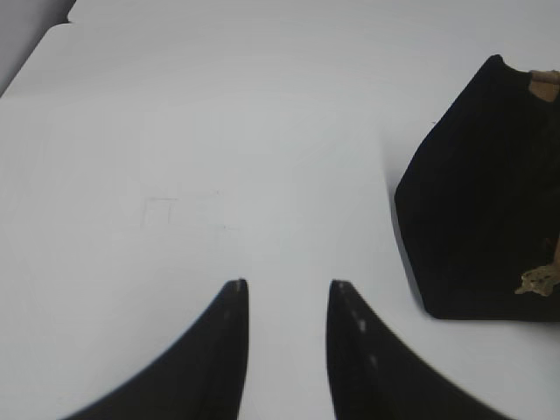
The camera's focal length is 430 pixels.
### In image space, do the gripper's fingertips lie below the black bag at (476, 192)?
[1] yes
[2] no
[1]

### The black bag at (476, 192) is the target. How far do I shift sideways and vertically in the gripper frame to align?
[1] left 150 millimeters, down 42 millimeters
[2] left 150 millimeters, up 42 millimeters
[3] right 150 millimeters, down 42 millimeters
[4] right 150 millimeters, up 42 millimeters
[3]

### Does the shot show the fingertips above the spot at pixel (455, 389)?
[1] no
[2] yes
[2]

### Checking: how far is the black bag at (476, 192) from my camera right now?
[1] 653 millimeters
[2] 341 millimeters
[2]

